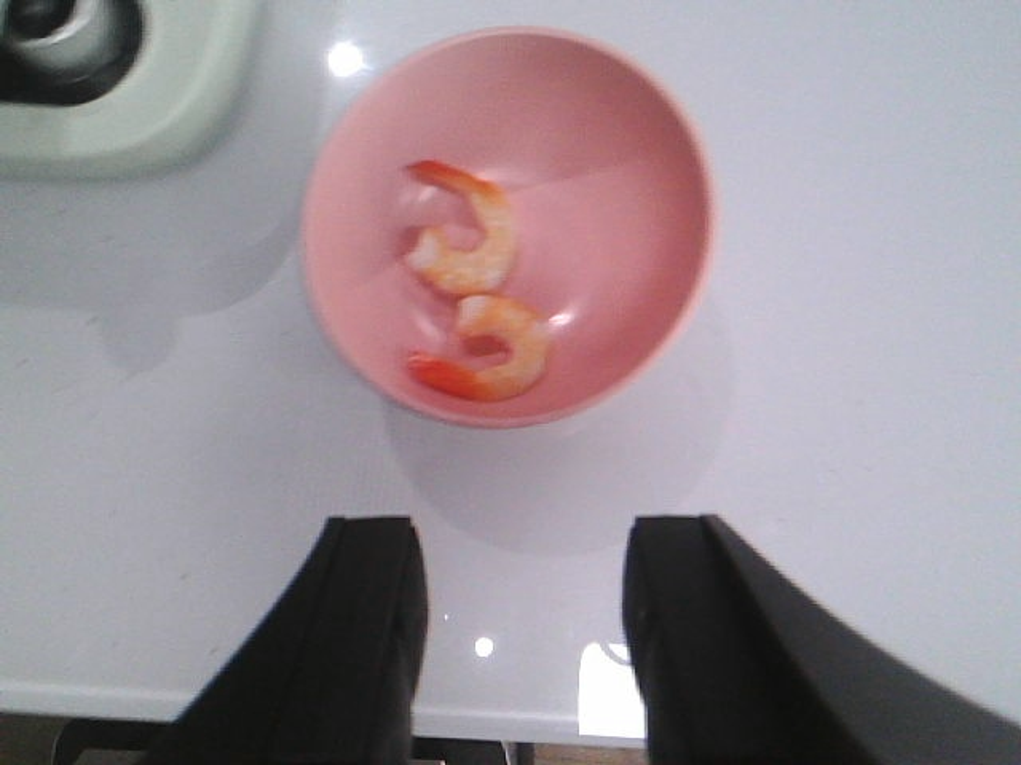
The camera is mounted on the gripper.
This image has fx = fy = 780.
is the pink bowl over 30 cm wide
True or false?

False.

How far does the pink bowl lie from the point of view of this shot, in centimetres?

29.2 cm.

